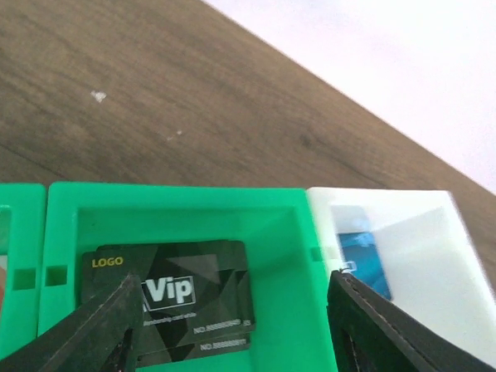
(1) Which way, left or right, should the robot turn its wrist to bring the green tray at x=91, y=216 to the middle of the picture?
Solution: Left.
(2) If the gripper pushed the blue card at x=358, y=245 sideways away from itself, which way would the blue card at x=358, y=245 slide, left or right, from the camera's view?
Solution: Right.
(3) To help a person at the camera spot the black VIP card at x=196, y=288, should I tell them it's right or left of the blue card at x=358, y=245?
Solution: Left.
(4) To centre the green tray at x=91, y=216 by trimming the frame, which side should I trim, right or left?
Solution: Right.
